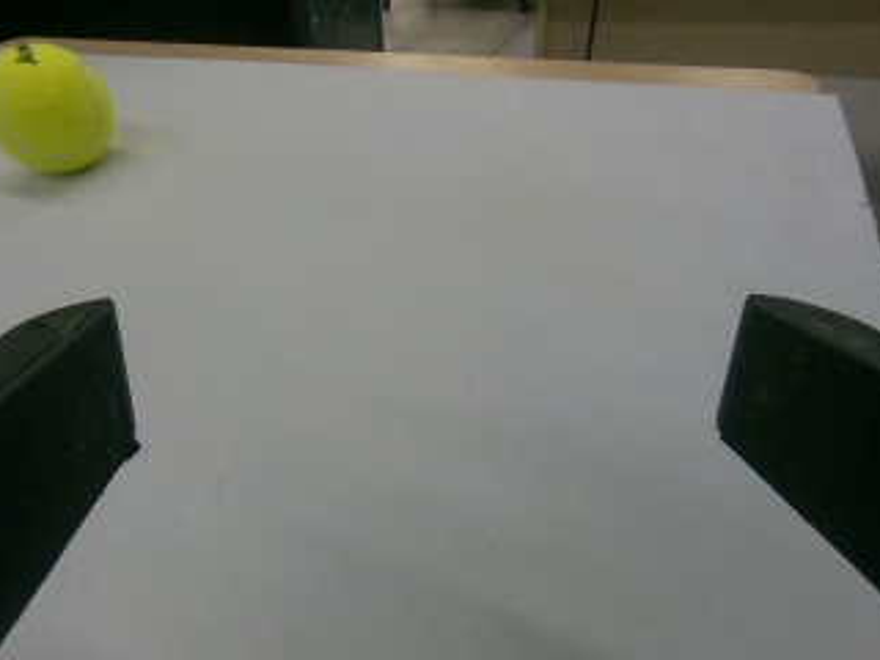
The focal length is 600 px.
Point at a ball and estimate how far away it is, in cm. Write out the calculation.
Position in the image: (42, 105)
Edges: (3, 151), (88, 66)
Apparent size = sqrt((88 - 3)^2 + (151 - 66)^2) = 120 px
Real size: about 6.4 cm
Depth = focal length * real size / apparent size = 600 * 6.4 / 120 = 32.0 cm
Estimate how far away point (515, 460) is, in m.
0.167
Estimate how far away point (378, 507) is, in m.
0.159
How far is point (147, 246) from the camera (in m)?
0.274
